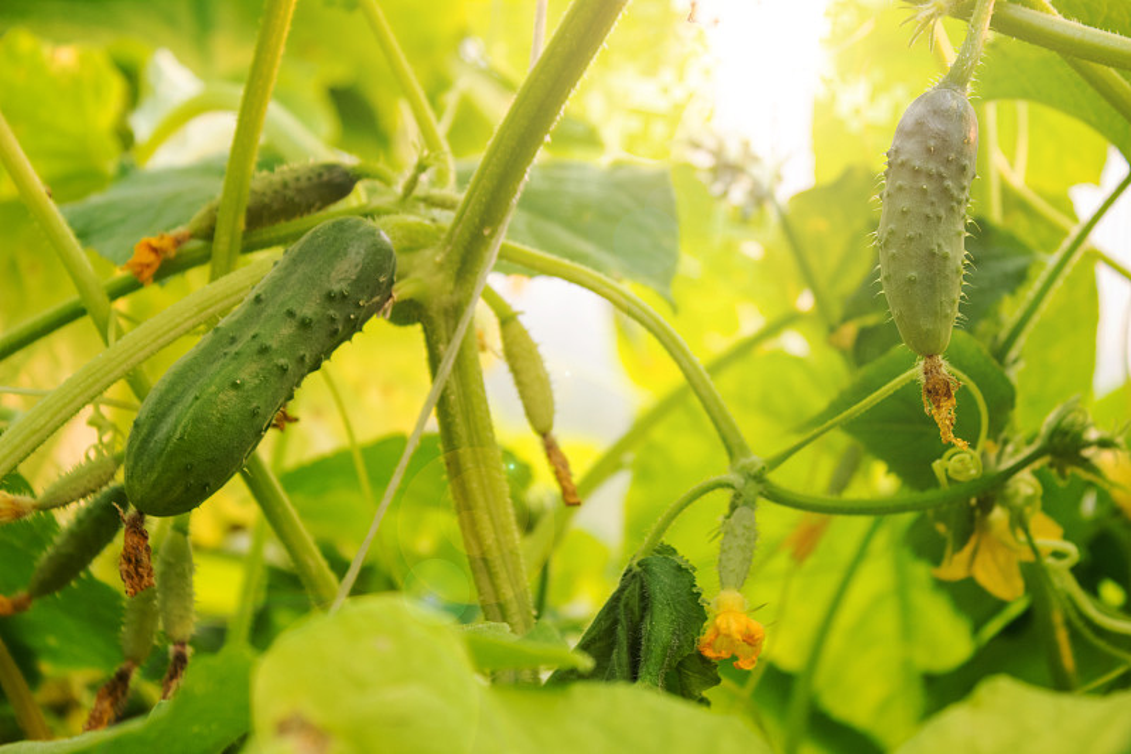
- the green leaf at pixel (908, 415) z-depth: 443mm
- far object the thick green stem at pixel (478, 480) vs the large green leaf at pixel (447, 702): the thick green stem
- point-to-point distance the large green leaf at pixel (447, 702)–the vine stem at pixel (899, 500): 175mm
